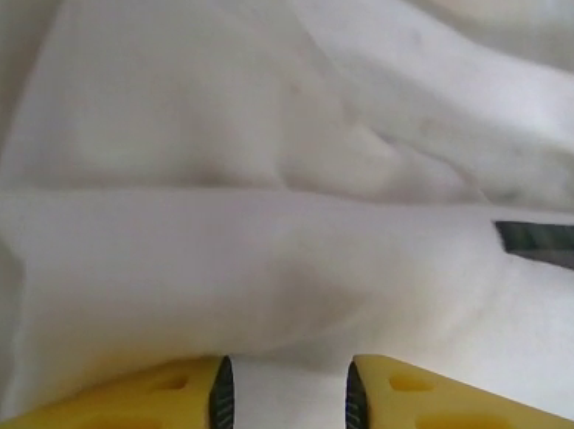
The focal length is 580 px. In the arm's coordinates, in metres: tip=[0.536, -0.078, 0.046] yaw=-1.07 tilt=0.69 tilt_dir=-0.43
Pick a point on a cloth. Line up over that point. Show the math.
Cloth: pixel (267, 165)
Where the gripper would land: (255, 359)
Gap right in the picture ≈ 0.007 m
Gap up in the picture ≈ 0.034 m
Picture right, in the arm's axes = (cos(yaw), sin(yaw)) = (cos(-1.07), sin(-1.07)) = (0.480, -0.877)
Picture up, in the arm's axes = (-sin(yaw), cos(yaw)) = (0.877, 0.480)
Move = gap right × picture right + gap up × picture up = 0.007 × (0.480, -0.877) + 0.034 × (0.877, 0.480) = (0.033, 0.010) m
Target = tip + move = (0.536, -0.078) + (0.033, 0.010) = (0.569, -0.068) m
Length of the move = √(0.033² + 0.010²) = 0.034 m
Already lined up (within 0.02 m)? 0.034 ≥ 0.02, so no
